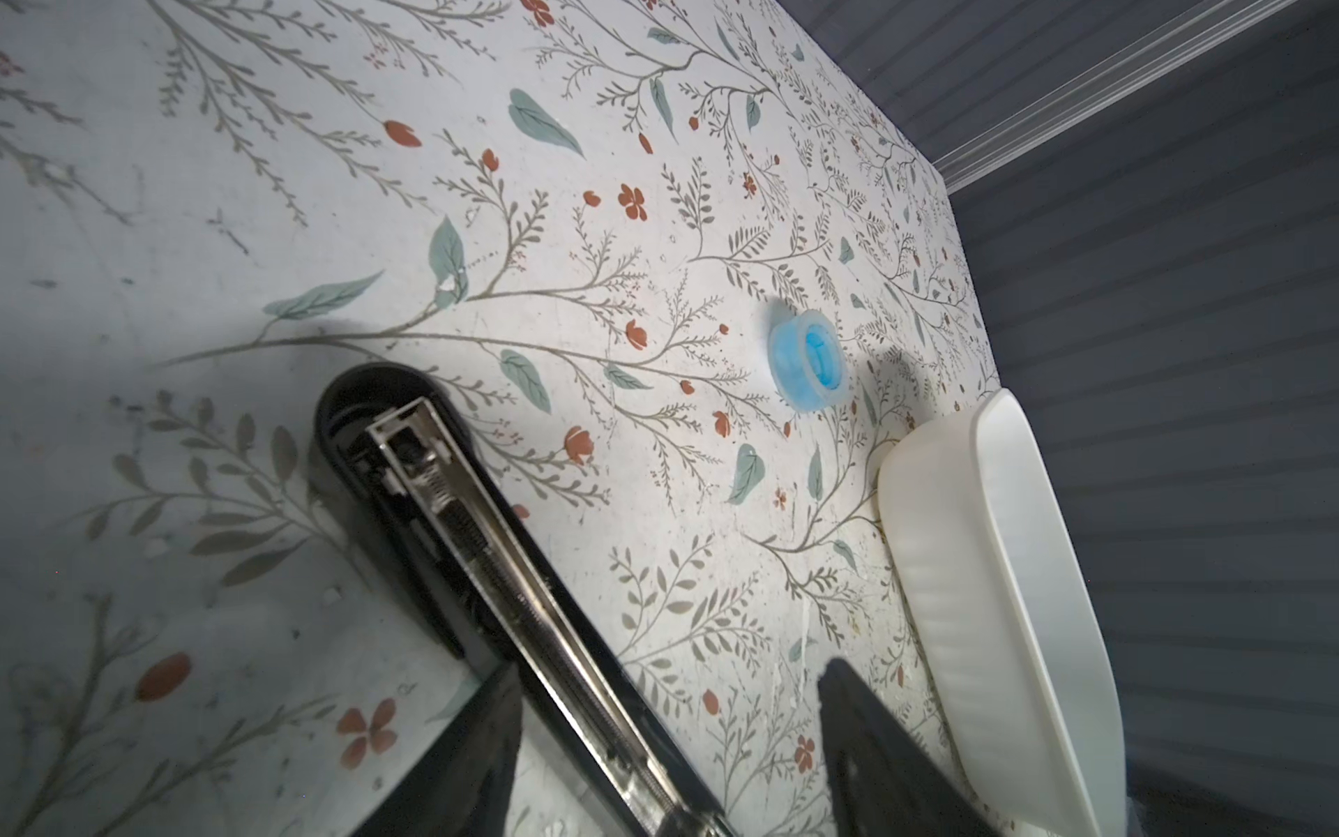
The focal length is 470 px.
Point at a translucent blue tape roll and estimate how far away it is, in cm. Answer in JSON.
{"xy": [806, 358], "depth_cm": 24.3}
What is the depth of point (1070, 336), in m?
0.617
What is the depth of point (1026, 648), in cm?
24.2
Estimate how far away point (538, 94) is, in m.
0.187
